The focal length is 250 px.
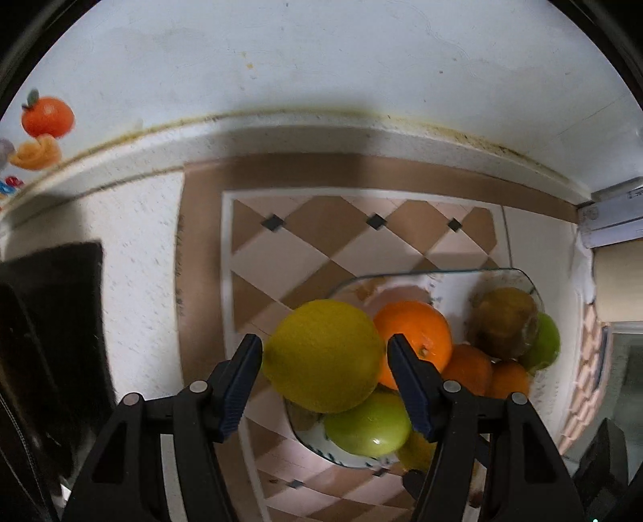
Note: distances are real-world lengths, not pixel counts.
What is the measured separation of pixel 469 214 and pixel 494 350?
0.446 ft

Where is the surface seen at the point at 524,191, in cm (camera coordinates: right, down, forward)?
(26.8, -10.8, 23.4)

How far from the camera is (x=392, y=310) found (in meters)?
0.152

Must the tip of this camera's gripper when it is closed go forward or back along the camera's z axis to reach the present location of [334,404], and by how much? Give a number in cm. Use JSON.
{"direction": "back", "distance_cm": 2.5}

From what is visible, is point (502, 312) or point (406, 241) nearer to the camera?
point (502, 312)

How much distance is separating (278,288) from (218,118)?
0.139 meters

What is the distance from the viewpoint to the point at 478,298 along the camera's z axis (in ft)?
0.630

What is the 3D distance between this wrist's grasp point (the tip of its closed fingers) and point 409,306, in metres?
0.061

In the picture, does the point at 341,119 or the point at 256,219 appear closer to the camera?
the point at 341,119

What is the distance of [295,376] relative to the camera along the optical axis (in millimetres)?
103

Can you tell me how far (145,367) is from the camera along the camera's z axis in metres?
0.161

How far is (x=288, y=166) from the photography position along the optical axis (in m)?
0.191

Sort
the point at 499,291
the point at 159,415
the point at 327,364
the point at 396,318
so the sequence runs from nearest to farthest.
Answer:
the point at 159,415 < the point at 327,364 < the point at 396,318 < the point at 499,291

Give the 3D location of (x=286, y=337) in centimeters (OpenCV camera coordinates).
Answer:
(-1.7, 3.0, 11.0)

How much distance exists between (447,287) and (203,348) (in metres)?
0.201

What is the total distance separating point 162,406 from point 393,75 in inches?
8.16

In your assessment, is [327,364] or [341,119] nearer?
[327,364]

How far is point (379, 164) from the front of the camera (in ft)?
0.664

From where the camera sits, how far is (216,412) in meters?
0.068

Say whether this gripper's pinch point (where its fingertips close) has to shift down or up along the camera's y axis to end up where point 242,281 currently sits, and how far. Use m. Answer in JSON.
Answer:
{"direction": "up", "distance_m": 0.028}

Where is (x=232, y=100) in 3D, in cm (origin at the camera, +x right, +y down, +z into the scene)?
(-6.2, -11.8, 13.0)

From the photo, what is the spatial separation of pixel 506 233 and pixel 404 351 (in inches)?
8.97

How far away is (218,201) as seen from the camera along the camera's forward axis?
182 mm

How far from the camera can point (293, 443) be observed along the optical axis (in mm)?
173

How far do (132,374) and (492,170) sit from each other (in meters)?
0.418

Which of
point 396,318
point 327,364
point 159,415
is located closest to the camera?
point 159,415

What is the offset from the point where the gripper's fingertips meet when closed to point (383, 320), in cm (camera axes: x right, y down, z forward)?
(3.8, -0.5, 1.9)
